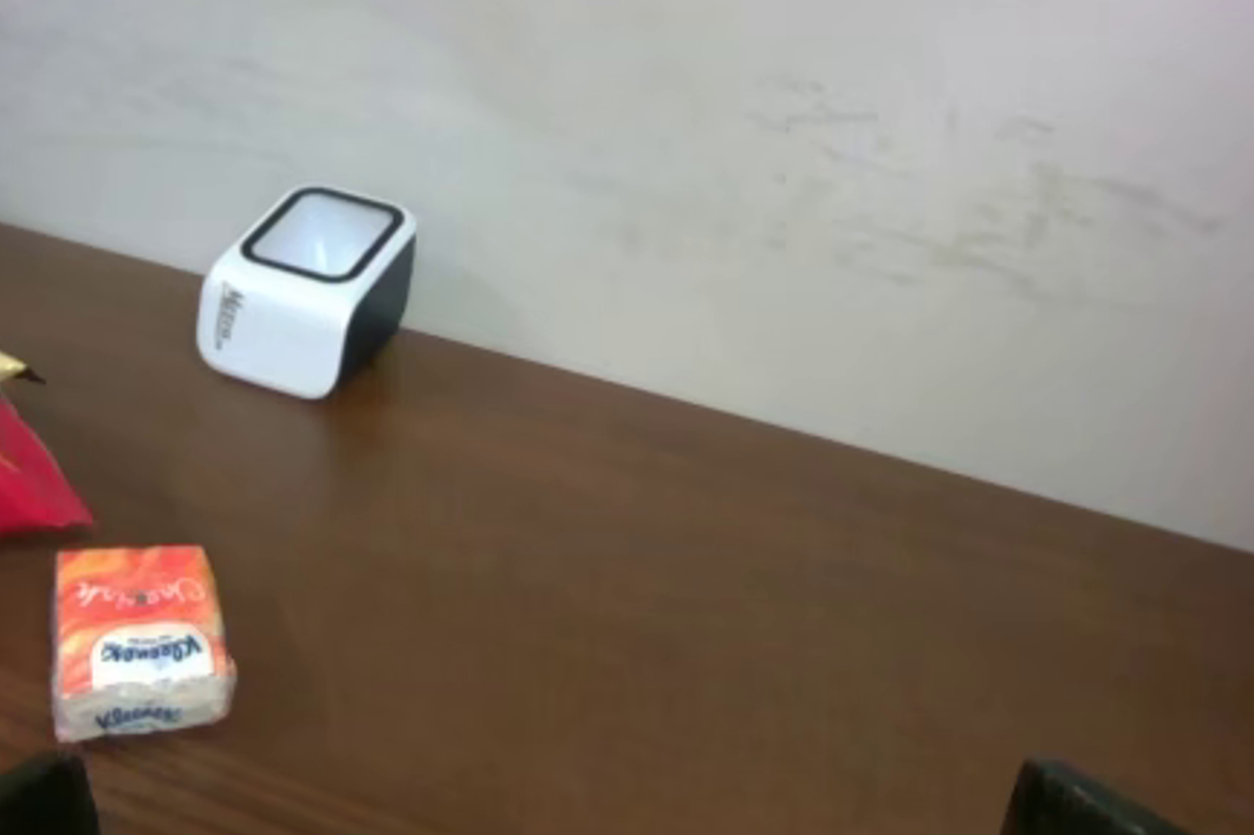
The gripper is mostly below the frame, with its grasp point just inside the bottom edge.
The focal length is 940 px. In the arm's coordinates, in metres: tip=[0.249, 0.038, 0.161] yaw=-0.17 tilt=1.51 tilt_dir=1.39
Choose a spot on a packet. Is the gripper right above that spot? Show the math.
Packet: pixel (140, 645)
Where the gripper would land: below the picture
Offset right in the picture ≈ -0.109 m
Offset up in the picture ≈ 0.171 m
Picture right, in the arm's axes = (cos(yaw), sin(yaw)) = (cos(-0.17), sin(-0.17)) = (0.986, -0.169)
Picture up, in the arm's axes = (-sin(yaw), cos(yaw)) = (0.169, 0.986)
Move = offset right · picture right + offset up · picture up = -0.109 · (0.986, -0.169) + 0.171 · (0.169, 0.986) = (-0.079, 0.187) m
New position = tip + move = (0.249, 0.038) + (-0.079, 0.187) = (0.170, 0.225) m
Distance to move = √((-0.079)² + 0.187²) = 0.203 m
Lined up (within 0.02 m)? 0.203 ≥ 0.02, so no
